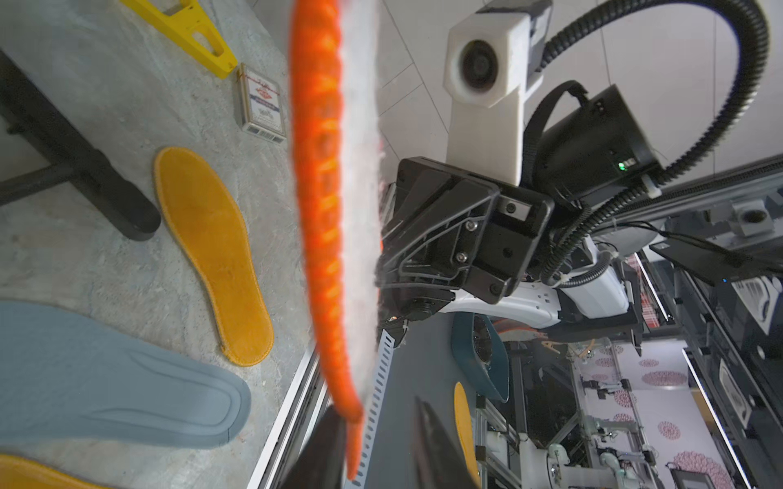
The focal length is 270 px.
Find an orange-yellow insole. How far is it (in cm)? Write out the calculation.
Location: (202, 214)
Endpoints: (193, 263), (247, 239)
Size in the image = √((247 − 193)² + (263 − 239)²) = 59 px
Physical size ≈ 6.4 cm
Distance = focal length × physical size ÷ size in the image = 270 × 6.4 ÷ 59 = 29.3 cm
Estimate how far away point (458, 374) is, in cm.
71.0
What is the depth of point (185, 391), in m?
0.26
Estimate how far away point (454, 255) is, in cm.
17.4
